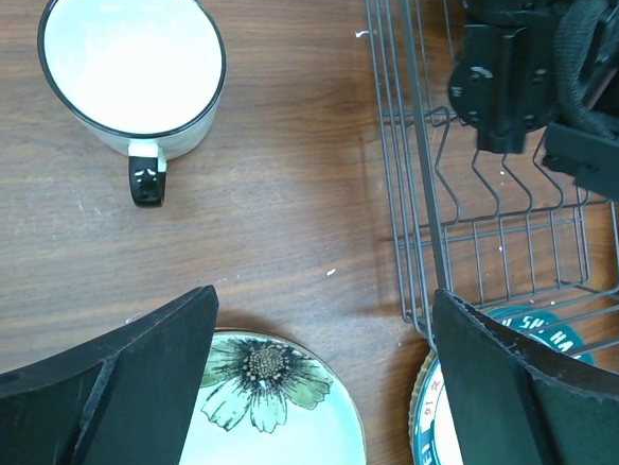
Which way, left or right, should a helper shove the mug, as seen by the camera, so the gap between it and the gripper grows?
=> Left
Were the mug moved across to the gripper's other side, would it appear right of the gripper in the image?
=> Yes
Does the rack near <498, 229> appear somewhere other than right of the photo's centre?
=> No
